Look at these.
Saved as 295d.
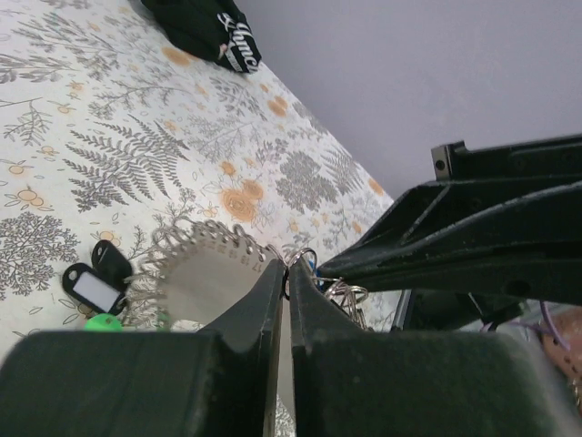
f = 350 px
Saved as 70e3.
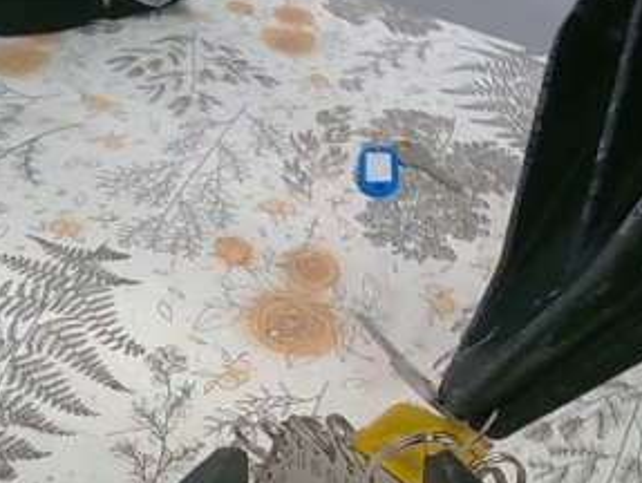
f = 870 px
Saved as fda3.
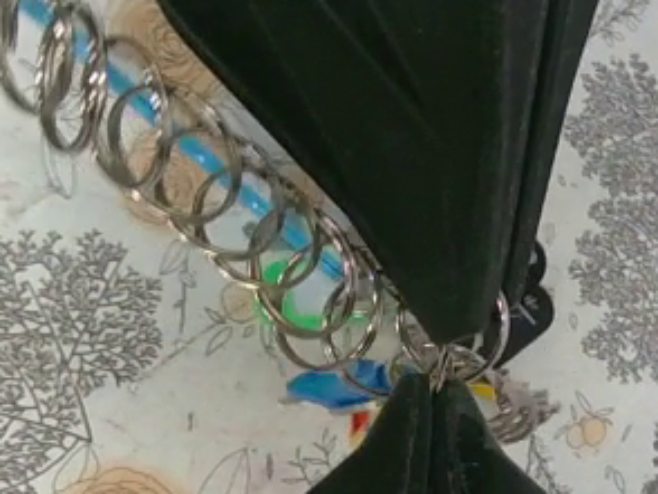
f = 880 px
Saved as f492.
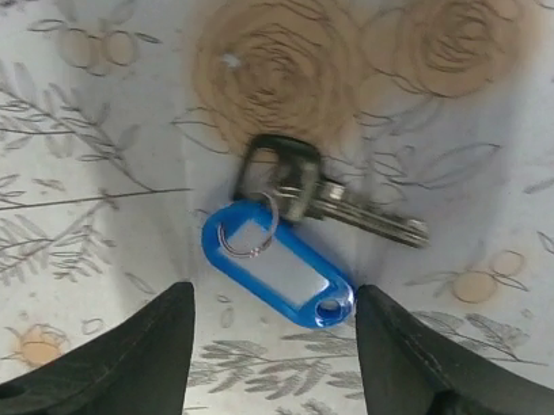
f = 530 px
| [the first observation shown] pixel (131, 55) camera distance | 43.4 cm |
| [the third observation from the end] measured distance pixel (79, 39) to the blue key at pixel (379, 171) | 21.6 cm |
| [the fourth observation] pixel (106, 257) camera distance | 15.2 cm |
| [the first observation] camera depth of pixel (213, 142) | 43.4 cm |
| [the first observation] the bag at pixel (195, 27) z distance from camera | 51.1 cm |
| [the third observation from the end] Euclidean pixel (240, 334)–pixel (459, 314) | 10.8 cm |
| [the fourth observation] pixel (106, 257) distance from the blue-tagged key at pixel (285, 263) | 5.2 cm |
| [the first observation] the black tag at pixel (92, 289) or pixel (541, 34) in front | the black tag at pixel (92, 289) |
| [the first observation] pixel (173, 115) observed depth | 41.6 cm |
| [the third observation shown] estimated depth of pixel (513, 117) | 12.4 cm |
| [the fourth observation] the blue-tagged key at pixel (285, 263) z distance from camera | 14.7 cm |
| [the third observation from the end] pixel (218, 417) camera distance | 34.6 cm |
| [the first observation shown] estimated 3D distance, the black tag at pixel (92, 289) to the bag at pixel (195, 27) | 43.2 cm |
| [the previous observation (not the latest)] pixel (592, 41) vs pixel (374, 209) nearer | pixel (374, 209) |
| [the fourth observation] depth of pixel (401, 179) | 13.4 cm |
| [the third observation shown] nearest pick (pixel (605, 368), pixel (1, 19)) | pixel (1, 19) |
